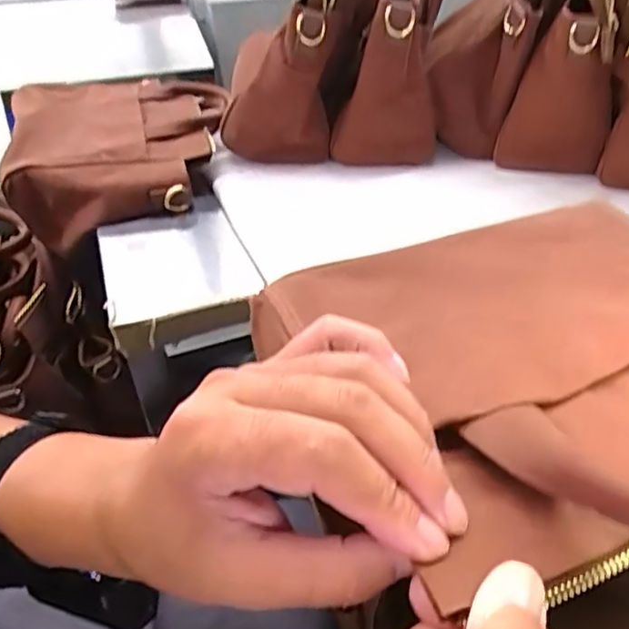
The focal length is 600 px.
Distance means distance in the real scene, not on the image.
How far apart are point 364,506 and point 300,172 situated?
0.554 m

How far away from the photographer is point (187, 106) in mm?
775

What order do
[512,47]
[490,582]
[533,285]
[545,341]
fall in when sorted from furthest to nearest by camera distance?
1. [512,47]
2. [533,285]
3. [545,341]
4. [490,582]

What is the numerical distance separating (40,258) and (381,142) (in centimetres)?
40.0

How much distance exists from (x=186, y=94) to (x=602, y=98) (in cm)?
49.4

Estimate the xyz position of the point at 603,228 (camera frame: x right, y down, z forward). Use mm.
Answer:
(175, -52, 348)

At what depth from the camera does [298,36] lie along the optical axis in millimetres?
590

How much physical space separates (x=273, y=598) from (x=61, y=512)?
109 millimetres

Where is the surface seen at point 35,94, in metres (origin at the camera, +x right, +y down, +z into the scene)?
(-0.333, -0.267, 0.794)

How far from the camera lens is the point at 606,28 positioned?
540 millimetres

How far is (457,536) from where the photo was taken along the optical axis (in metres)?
0.189

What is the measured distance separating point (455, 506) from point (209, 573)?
3.32 inches

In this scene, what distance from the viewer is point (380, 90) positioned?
2.062 ft

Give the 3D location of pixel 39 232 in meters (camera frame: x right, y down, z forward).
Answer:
(-0.280, -0.084, 0.672)

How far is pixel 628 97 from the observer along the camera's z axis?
58.8 centimetres

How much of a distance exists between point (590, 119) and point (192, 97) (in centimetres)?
47.6

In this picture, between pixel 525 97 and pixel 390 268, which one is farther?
pixel 525 97

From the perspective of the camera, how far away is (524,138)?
0.656 meters

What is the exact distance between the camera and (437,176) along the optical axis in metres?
0.680

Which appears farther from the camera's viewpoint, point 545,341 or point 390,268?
point 390,268

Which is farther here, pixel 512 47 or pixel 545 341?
pixel 512 47

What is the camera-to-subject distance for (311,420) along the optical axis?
18.6 centimetres

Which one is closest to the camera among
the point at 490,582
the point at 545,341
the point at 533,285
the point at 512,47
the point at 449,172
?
the point at 490,582
